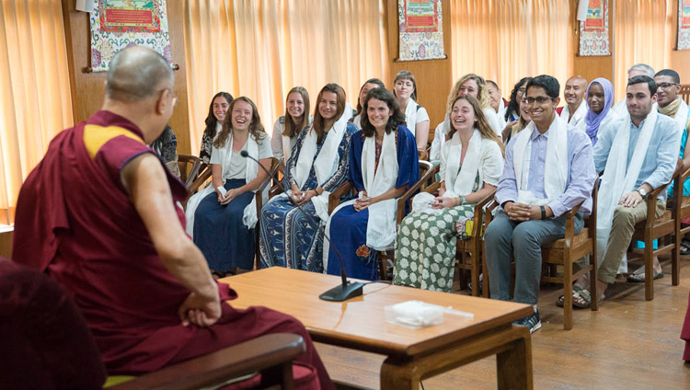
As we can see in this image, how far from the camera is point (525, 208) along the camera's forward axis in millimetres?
3797

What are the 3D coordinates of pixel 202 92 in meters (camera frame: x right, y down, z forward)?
(-1.22, -0.88, 6.43)

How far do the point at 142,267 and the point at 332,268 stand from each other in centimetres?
285

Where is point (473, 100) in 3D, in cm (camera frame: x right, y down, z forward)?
(75, -55, 436)

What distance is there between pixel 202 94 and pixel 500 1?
176 inches

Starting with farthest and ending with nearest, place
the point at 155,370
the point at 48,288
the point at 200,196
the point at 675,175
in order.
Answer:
the point at 200,196 > the point at 675,175 > the point at 155,370 > the point at 48,288

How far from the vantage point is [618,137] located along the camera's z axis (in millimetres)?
4512

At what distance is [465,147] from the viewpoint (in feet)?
14.5

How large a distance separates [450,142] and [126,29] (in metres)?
2.78

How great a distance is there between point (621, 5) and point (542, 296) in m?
8.32

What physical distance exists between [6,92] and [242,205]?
1.91 m

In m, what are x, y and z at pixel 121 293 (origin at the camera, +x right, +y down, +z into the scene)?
(-0.52, 0.23, 1.73)

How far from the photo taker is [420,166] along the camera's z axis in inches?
187

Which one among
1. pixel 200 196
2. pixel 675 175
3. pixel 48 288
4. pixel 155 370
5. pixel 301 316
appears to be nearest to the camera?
pixel 48 288

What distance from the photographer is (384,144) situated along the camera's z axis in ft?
15.0

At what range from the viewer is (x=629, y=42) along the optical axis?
11.5 meters

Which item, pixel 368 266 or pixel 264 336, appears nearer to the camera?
pixel 264 336

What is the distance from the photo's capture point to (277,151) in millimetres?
5637

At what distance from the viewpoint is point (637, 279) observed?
14.9ft

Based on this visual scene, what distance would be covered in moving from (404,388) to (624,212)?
2.56 meters

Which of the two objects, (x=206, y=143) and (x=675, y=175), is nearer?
(x=675, y=175)

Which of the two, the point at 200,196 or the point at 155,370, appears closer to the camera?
the point at 155,370

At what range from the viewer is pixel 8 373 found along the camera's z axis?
4.47ft
